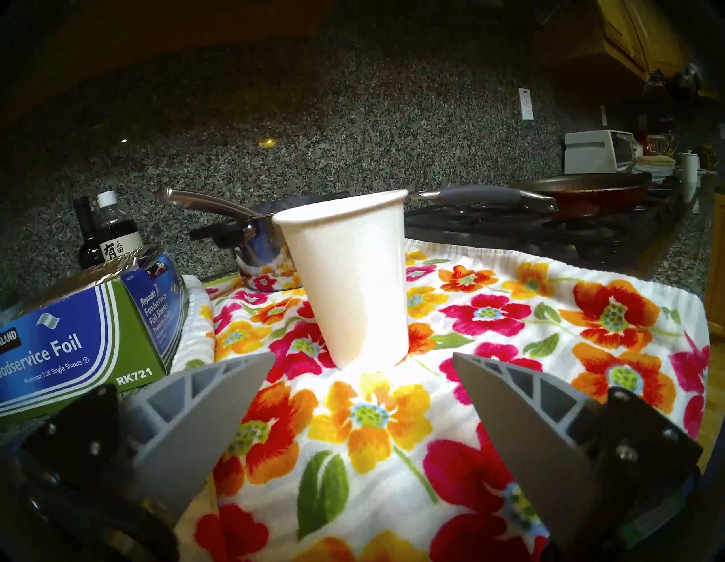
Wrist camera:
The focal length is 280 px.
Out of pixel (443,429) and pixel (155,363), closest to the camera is pixel (443,429).
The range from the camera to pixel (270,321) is 11.3 inches.
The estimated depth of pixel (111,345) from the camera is 7.8 inches.
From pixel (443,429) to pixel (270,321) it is 8.4 inches.
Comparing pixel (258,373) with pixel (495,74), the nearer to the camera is pixel (258,373).
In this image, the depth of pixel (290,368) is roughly 7.5 inches.
